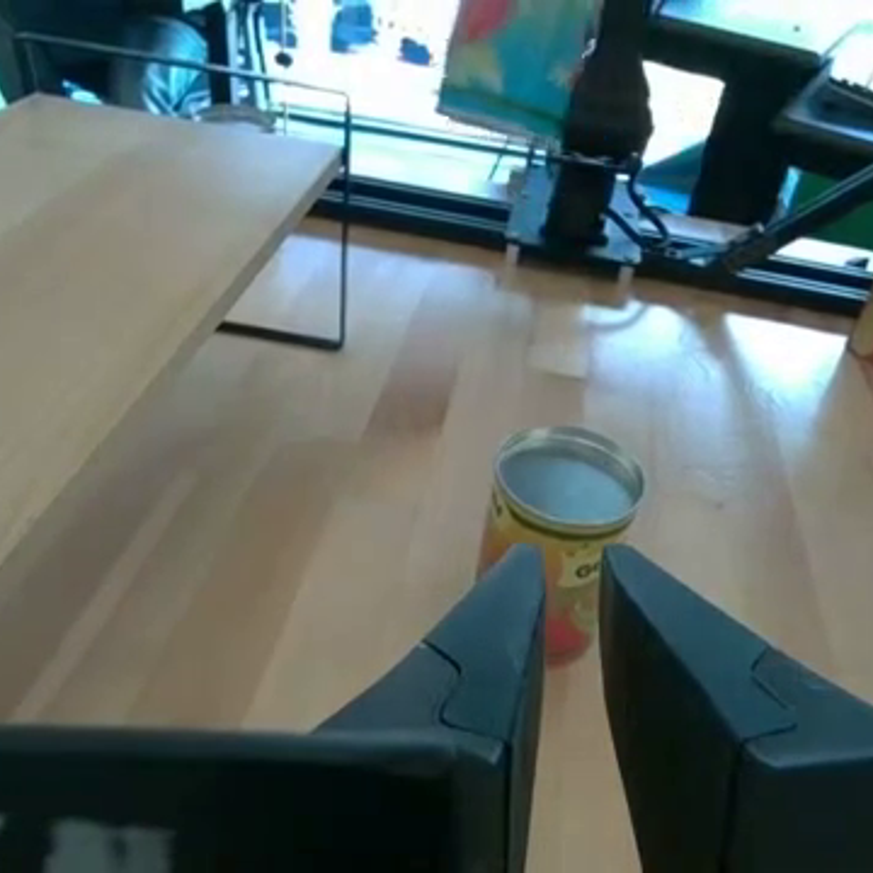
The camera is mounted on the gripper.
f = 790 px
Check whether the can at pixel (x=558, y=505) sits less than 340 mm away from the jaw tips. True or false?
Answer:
True
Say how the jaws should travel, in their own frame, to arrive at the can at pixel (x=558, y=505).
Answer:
Right: 16 mm, down: 83 mm, forward: 208 mm
